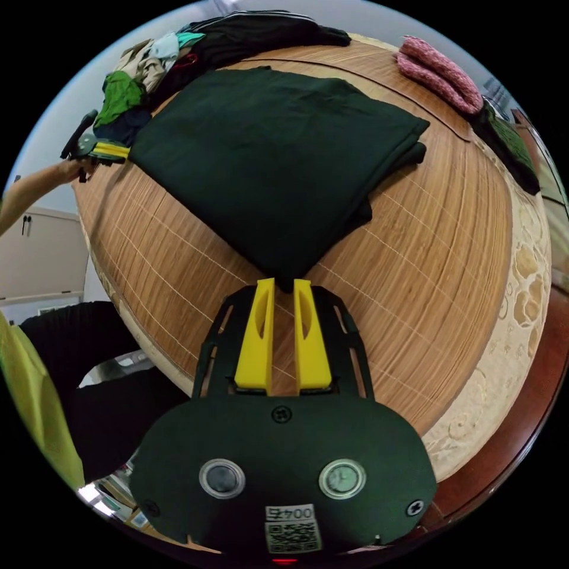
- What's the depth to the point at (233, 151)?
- 6.7 in
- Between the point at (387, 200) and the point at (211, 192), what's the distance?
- 8.6 in
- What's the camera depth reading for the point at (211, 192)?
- 6.8 in
